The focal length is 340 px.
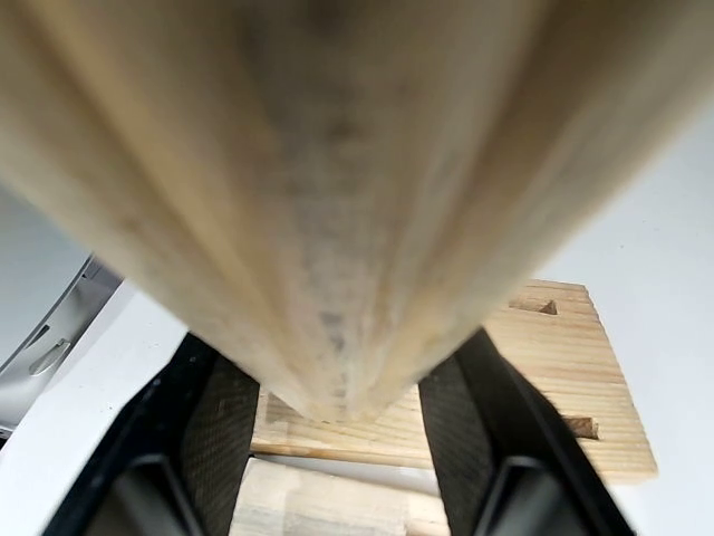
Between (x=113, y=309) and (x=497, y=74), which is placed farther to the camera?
(x=113, y=309)

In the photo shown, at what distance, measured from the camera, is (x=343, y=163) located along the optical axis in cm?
4.5

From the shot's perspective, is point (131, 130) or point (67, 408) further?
point (67, 408)

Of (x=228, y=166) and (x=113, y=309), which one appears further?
(x=113, y=309)

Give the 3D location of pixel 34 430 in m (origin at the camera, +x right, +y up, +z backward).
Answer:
(-0.168, -0.076, -0.177)

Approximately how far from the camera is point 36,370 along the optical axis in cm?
19.0

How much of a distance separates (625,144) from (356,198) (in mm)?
39

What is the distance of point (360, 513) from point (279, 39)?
17.0 centimetres

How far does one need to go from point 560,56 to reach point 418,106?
0.68 inches

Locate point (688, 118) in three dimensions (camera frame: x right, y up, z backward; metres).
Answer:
(0.052, 0.026, -0.051)

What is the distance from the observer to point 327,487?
15.3 cm

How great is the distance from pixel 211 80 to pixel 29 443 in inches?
8.94

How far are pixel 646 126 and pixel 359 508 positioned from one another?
16.3 cm

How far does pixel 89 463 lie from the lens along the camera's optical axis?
0.057m

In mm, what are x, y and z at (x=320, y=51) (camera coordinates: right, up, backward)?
(-3, 27, -39)

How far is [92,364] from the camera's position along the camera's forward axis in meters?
0.202

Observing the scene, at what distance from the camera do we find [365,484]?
154 mm

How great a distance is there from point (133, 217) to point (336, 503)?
0.487 feet

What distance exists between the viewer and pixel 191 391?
0.062 m

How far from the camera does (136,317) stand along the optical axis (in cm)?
22.2

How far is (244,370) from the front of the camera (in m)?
0.075
